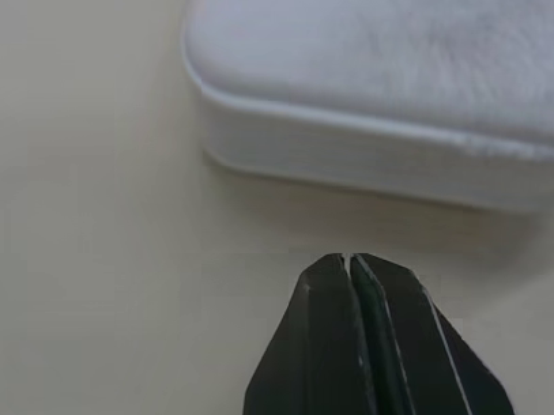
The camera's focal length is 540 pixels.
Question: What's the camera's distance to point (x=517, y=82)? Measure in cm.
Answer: 8.8 centimetres.

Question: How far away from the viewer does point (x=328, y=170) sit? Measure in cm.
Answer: It's roughly 10.6 centimetres from the lens.

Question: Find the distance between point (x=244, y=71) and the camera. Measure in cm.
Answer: That's 9.3 centimetres.

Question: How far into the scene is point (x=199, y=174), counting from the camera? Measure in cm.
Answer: 11.8 centimetres or so.

